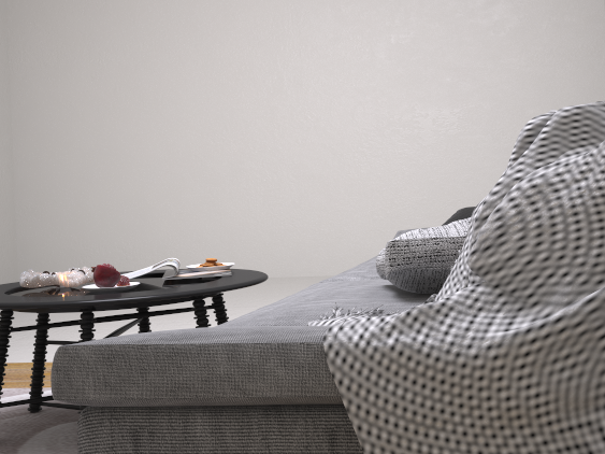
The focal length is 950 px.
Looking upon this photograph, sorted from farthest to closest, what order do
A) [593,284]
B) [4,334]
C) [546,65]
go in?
[546,65] > [4,334] > [593,284]

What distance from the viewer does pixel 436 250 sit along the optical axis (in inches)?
80.7

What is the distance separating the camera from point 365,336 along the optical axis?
1.34m

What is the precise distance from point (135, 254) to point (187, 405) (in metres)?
6.95

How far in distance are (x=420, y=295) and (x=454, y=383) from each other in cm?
89

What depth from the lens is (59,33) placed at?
8.33 metres

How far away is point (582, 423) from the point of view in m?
1.23

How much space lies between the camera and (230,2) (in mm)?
7909

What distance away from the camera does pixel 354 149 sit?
7.70m

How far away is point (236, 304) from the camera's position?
6174mm

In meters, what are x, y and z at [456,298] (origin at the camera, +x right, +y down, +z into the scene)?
(0.22, 0.10, 1.38)

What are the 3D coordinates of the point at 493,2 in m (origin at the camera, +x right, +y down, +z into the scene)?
(1.51, -1.77, 7.34)

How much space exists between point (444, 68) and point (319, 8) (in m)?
1.15

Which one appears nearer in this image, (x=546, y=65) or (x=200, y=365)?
(x=200, y=365)

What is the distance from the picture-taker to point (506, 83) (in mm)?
7345

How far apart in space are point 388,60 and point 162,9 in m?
2.00

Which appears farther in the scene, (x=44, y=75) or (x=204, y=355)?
(x=44, y=75)

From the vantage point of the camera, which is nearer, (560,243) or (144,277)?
(560,243)

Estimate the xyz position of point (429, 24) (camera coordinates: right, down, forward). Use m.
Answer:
(1.01, -1.62, 7.48)

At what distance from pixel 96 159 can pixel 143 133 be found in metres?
0.48

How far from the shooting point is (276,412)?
1417 millimetres

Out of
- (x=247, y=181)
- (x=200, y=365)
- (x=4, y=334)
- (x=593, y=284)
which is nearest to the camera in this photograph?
(x=593, y=284)

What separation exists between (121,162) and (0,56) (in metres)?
1.40
